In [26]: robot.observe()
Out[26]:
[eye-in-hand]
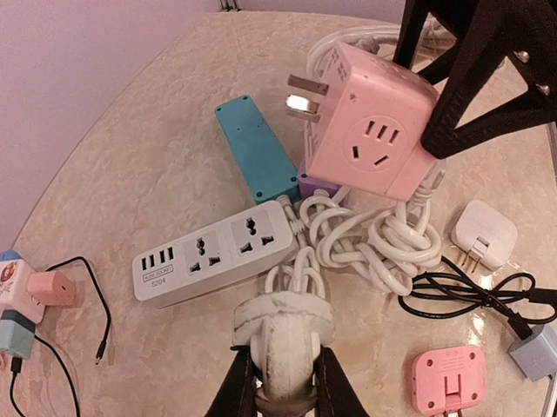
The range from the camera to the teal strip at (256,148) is 32 cm.
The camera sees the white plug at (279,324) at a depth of 8 cm.
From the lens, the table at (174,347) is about 26 cm away.
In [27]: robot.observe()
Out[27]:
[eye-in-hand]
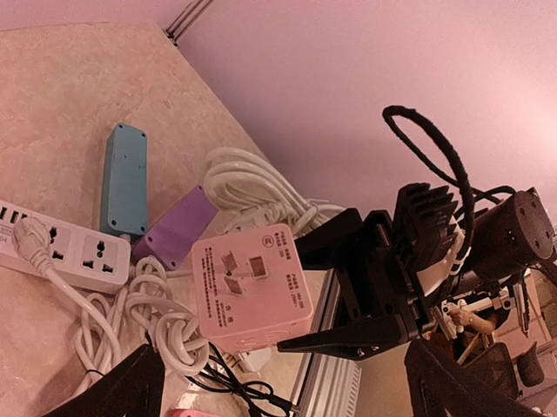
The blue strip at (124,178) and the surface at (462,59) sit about 67 cm from each other.
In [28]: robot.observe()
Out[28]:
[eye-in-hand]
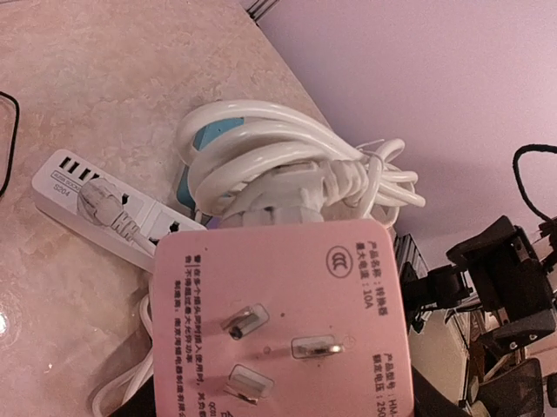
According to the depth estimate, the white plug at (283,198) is 9 cm from the camera.
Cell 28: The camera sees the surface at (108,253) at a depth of 25 cm.
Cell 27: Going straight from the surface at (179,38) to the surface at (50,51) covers 44 cm.
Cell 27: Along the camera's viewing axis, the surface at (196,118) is 56 cm out.
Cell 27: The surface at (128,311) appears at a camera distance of 26 cm.
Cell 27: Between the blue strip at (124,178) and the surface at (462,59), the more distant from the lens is the surface at (462,59).
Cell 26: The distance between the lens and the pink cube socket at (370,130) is 13 cm.
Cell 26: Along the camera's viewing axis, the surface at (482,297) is 22 cm out.
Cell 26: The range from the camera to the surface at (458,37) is 14 cm.
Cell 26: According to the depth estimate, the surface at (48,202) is 38 cm from the camera.
